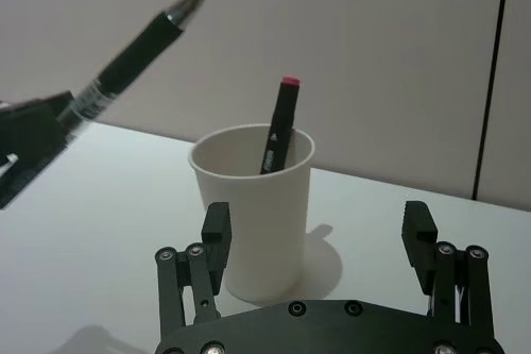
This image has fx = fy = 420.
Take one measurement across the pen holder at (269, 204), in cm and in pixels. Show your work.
Physical size ≈ 12.9 cm
Opposite edges: (236, 295), (254, 124)
Size in pixels = sqrt((254 - 236)^2 + (295 - 124)^2) = 172 px
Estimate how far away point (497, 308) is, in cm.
29.5
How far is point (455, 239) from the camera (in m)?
0.368
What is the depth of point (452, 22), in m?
0.381
